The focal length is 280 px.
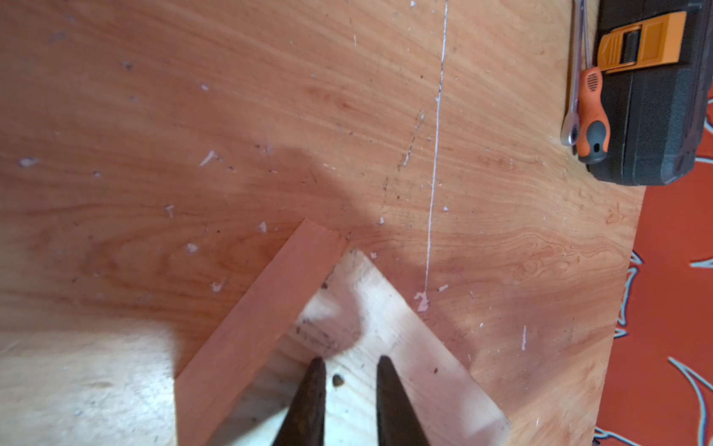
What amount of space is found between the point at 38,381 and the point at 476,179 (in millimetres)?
228

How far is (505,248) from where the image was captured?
241mm

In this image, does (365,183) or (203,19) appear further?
(365,183)

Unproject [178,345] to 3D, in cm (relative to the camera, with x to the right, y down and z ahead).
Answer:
(-6.7, 4.3, 10.6)

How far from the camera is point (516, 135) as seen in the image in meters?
0.223

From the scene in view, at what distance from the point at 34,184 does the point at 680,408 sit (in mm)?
872

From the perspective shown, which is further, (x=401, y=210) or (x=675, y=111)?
(x=675, y=111)

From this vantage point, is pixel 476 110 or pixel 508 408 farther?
pixel 508 408

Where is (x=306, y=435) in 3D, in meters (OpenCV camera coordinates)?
(-0.012, 0.046, 0.068)

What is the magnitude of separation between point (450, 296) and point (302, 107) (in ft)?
0.516

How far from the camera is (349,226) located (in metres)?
0.143

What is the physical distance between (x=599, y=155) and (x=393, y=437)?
1.080 ft

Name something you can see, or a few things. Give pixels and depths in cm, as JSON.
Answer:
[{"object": "wrench", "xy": [576, 55], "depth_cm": 25.7}, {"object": "black tool case", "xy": [648, 99], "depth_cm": 26.7}, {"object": "orange-handled screwdriver", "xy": [591, 112], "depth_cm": 26.8}, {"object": "pale wooden block", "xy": [399, 312], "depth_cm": 11.3}]

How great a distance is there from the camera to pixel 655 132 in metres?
0.271

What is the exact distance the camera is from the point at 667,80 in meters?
0.256

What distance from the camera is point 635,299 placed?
1.892ft

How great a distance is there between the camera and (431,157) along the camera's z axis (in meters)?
0.170

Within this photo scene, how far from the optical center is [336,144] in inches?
5.14
